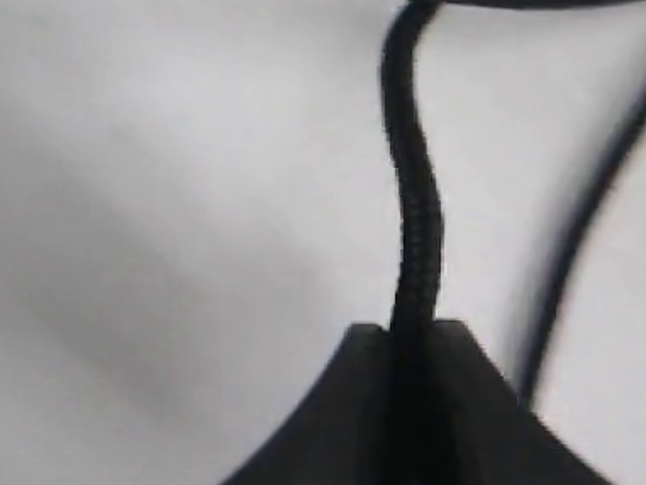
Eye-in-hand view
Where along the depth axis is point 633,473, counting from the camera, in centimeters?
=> Somewhere near 22.5 centimeters.
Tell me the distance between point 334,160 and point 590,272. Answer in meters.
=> Straight line: 0.075 meters.
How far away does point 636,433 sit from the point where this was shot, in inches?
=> Maybe 8.8 inches.
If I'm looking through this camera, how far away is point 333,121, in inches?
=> 7.6 inches, roughly.
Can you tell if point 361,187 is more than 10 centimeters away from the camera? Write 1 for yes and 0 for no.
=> 1
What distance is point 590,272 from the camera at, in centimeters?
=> Estimated at 21.5 centimeters.
